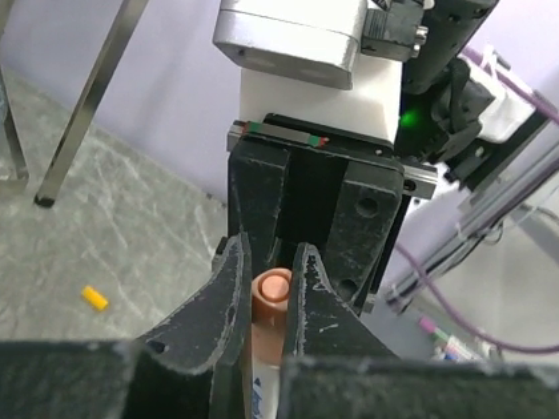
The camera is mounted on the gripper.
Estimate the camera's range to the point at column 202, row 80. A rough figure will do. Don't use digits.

Seventy-nine centimetres.

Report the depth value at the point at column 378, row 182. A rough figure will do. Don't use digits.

Seventeen centimetres.

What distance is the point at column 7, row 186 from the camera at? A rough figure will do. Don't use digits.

Sixty-one centimetres.

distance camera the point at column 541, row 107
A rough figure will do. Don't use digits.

Forty-five centimetres.

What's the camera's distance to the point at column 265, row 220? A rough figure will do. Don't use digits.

Nineteen centimetres.

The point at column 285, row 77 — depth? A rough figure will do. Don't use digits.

Eighteen centimetres.

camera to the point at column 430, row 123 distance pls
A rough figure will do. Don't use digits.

Thirty centimetres.

